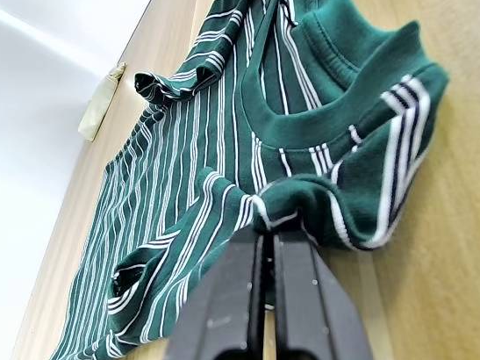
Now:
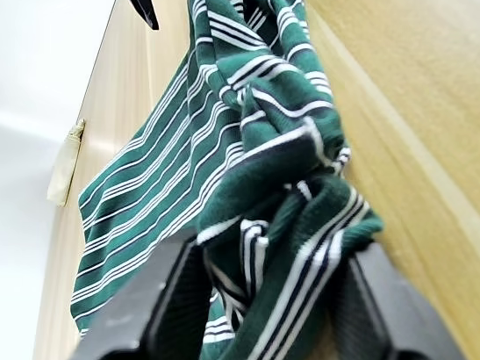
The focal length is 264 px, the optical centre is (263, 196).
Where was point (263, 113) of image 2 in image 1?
moved
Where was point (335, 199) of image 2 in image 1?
moved
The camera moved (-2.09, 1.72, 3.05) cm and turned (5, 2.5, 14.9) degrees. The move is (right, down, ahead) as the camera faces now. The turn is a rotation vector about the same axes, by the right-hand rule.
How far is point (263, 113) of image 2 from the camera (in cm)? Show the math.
In image 1: it moved, so can't triangulate
Depth ≈ 11.3 cm
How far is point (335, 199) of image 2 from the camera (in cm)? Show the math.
In image 1: it moved, so can't triangulate
Depth ≈ 7.5 cm
